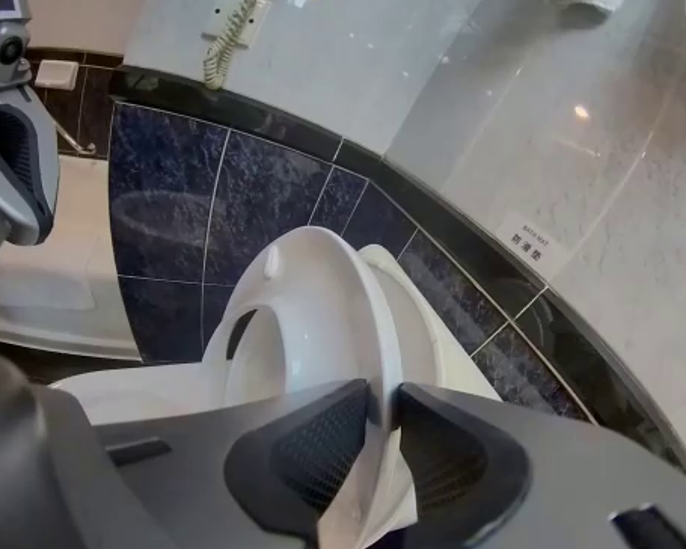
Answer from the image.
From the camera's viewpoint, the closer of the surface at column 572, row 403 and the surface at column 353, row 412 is the surface at column 353, row 412.
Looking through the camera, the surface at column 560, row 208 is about 20 cm away.
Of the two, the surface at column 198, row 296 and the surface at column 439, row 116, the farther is the surface at column 198, row 296.
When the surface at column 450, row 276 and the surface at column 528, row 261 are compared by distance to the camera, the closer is the surface at column 528, row 261.
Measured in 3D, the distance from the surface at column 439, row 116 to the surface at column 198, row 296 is 76 cm.
